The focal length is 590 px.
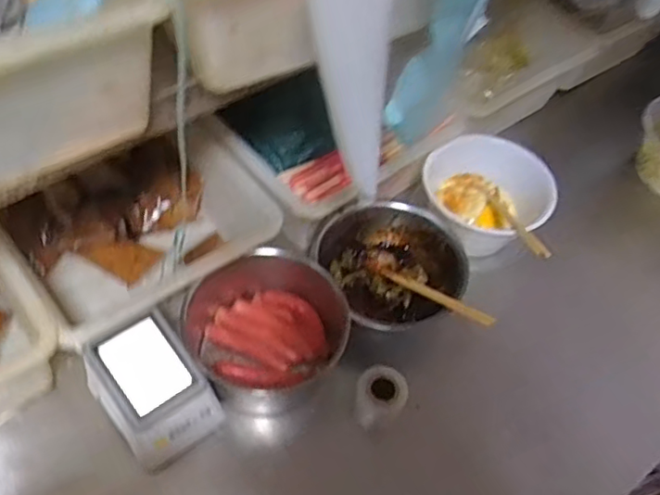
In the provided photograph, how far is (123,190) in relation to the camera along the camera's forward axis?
0.784 m

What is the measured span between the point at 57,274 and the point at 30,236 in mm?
54

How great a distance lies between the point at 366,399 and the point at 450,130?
385 millimetres

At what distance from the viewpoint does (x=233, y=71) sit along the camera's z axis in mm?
489

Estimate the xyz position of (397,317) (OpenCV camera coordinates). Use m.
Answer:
(0.082, 0.091, 0.745)

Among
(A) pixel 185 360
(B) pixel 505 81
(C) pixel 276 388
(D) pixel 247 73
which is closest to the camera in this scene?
(D) pixel 247 73

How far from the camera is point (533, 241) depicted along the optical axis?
0.703m

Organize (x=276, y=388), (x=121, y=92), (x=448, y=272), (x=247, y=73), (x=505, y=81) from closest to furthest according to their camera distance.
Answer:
(x=121, y=92)
(x=247, y=73)
(x=276, y=388)
(x=448, y=272)
(x=505, y=81)

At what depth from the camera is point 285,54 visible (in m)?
0.479

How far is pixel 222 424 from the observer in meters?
0.620

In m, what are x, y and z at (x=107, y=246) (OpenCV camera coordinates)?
(-0.274, 0.000, 0.711)

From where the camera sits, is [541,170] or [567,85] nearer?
[541,170]

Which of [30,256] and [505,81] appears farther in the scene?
[505,81]

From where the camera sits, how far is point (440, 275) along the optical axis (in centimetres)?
75.5

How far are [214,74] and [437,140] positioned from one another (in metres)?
0.393

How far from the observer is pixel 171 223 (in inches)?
30.20

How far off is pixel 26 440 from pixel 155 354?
0.182 meters

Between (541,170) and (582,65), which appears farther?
(582,65)

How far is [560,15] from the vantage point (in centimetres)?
98.2

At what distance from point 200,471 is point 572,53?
2.748 feet

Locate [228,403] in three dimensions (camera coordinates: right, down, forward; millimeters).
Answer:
(-116, 177, 644)

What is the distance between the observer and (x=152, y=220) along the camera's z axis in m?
0.758

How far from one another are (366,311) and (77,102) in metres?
0.455
